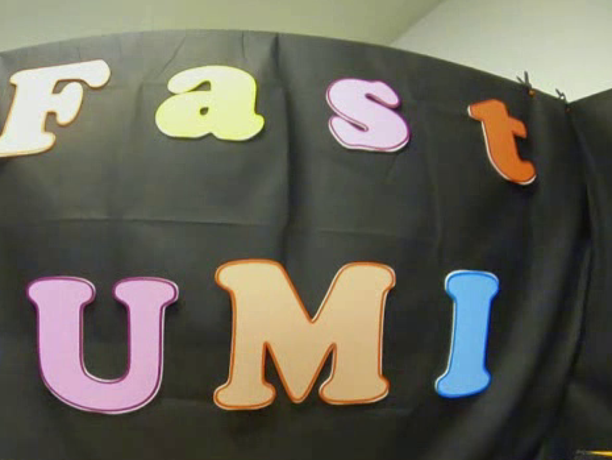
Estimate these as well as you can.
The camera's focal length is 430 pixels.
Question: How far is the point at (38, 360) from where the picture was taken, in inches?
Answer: 26.3 inches.

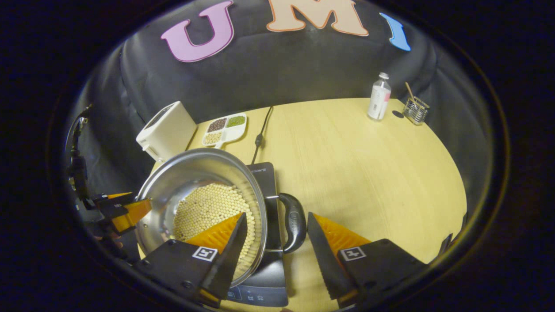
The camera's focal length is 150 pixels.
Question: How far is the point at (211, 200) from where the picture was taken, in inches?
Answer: 8.9 inches.

